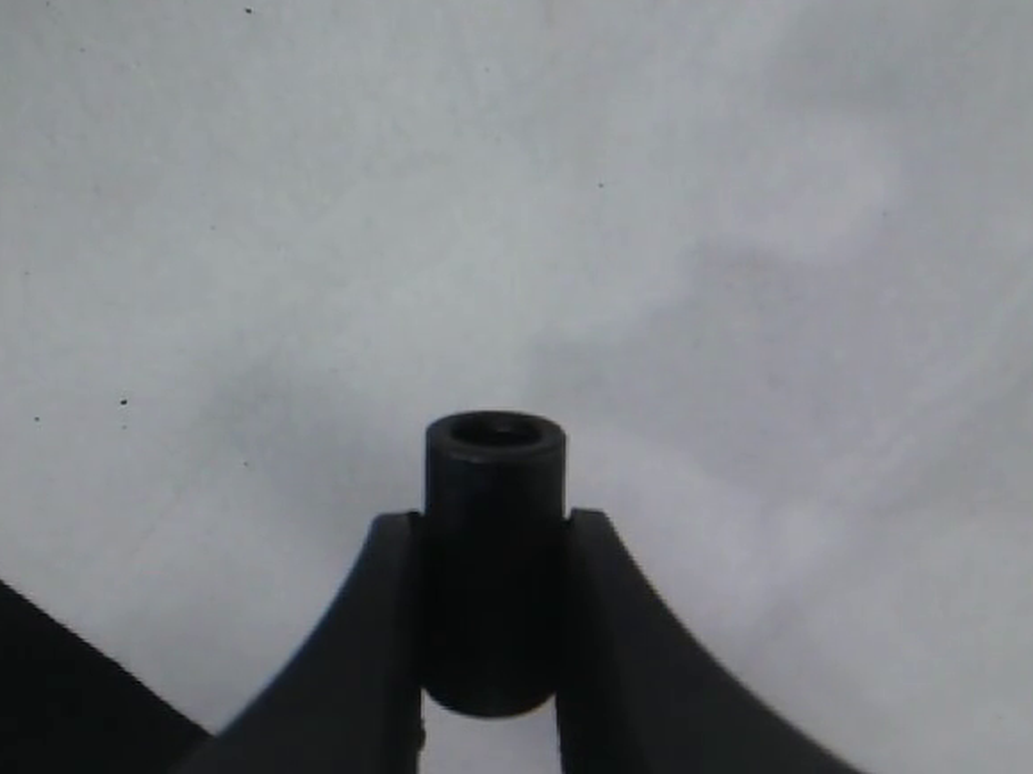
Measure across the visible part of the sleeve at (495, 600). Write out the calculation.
Real size ~ 4.1 cm
Endpoints: (495, 411), (495, 716)
Size in the image = 716 - 411 = 305 px
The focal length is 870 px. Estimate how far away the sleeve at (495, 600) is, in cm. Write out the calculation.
Distance from the camera = focal length * real size / size in the image = 870 * 4.1 / 305 = 11.7 cm
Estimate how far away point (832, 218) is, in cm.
22.9
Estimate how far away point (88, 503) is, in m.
0.24
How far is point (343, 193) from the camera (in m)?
0.23
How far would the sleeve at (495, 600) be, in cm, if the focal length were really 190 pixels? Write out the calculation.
Distance from the camera = focal length * real size / size in the image = 190 * 4.1 / 305 = 2.6 cm
